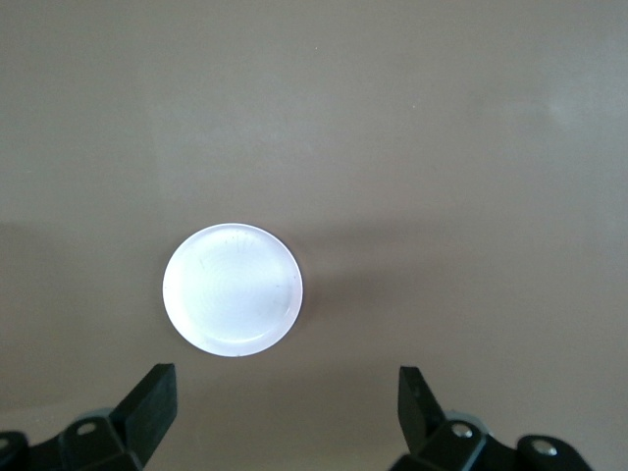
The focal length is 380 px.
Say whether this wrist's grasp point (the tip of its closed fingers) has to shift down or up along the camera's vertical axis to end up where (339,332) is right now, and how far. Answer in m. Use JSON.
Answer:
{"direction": "down", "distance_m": 0.077}

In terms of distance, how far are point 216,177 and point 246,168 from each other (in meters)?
0.04

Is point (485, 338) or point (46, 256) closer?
point (46, 256)

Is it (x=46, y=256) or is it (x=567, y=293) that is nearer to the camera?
(x=46, y=256)

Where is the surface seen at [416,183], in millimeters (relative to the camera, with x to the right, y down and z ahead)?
(139, -75, 527)

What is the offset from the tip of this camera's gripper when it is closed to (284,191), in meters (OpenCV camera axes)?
(-0.033, -0.121, 0.349)

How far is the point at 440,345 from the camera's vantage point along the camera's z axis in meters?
0.56

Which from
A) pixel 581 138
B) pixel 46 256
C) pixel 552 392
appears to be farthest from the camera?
pixel 552 392

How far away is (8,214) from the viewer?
48.4 cm

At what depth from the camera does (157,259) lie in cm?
51.0

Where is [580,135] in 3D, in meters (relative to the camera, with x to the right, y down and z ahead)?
(0.378, -0.145, 0.538)

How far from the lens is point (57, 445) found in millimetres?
104

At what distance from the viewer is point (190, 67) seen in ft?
1.57

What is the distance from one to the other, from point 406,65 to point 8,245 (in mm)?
574

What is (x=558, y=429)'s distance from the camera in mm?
603

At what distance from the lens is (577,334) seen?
58.3cm

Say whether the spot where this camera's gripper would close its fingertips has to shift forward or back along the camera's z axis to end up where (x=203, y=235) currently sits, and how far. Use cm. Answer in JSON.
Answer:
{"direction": "forward", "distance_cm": 33.8}

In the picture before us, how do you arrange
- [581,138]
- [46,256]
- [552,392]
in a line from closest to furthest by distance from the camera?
[46,256], [581,138], [552,392]

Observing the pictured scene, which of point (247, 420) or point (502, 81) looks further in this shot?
point (247, 420)

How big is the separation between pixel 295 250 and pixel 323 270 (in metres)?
0.05

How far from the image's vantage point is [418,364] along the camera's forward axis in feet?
1.86

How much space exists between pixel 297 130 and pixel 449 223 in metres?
0.25

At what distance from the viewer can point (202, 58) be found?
1.570 ft

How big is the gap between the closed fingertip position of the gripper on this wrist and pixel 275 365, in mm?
406

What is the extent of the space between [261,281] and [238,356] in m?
0.12

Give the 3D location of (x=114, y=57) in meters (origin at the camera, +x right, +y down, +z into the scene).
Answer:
(-0.252, -0.225, 0.469)

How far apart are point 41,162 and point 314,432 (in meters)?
0.53
